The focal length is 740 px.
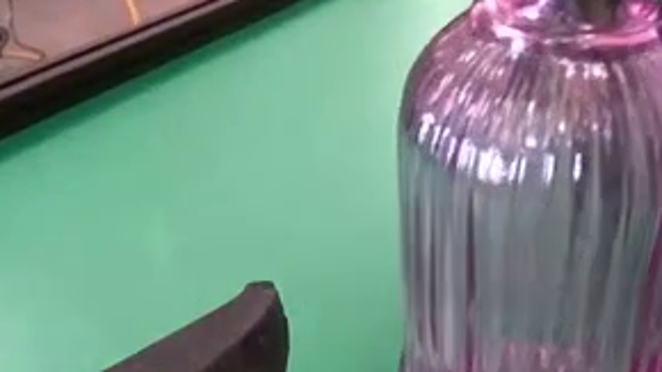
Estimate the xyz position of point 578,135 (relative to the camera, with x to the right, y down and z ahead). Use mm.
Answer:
(38, -8, 110)

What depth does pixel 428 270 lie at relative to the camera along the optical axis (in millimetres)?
135

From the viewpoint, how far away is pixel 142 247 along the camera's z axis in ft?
0.852

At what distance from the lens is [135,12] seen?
286.7 centimetres

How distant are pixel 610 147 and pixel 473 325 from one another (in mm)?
41

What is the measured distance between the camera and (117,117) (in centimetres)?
34.5

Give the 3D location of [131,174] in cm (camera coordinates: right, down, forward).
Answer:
(-7.6, -0.4, 30.1)

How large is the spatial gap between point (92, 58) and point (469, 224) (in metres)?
0.284

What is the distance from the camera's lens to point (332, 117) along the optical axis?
32.8 cm

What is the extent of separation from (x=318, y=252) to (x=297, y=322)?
3.4 cm

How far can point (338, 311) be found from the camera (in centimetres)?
22.2

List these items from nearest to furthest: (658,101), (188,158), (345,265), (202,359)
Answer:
(202,359) → (658,101) → (345,265) → (188,158)

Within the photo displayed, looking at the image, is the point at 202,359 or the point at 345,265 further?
the point at 345,265

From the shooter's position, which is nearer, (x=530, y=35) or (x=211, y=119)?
(x=530, y=35)

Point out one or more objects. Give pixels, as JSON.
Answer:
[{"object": "pink ribbed glass vase", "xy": [564, 204]}]

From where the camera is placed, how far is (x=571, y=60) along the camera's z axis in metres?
0.112

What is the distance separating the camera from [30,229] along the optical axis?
0.276 m

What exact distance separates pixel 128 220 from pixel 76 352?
6.5cm
